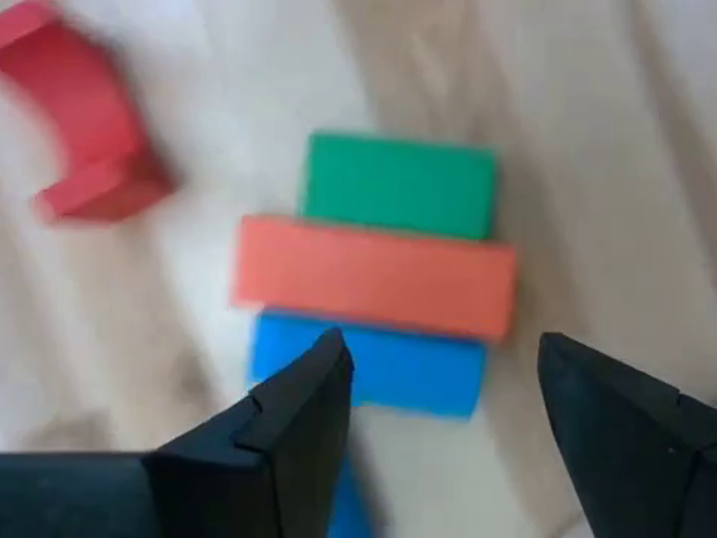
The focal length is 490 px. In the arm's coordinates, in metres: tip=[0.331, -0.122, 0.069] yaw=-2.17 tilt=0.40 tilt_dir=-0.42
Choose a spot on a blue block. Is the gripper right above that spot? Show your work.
Blue block: pixel (417, 368)
Going straight down, the gripper lands at: (443, 339)
Gap right in the picture ~ -0.008 m
Gap up in the picture ~ -0.009 m
Picture right, in the arm's axes = (cos(yaw), sin(yaw)) = (cos(-2.17), sin(-2.17)) = (-0.564, -0.826)
Picture up, in the arm's axes = (-sin(yaw), cos(yaw)) = (0.826, -0.564)
Move = gap right * picture right + gap up * picture up = -0.008 * (-0.564, -0.826) + (-0.009) * (0.826, -0.564) = (-0.003, 0.012) m
New position = tip + move = (0.331, -0.122) + (-0.003, 0.012) = (0.328, -0.110) m
Distance to move = sqrt((-0.003)**2 + 0.012**2) = 0.012 m
Lined up (within 0.02 m)? 0.012 < 0.02, so yes
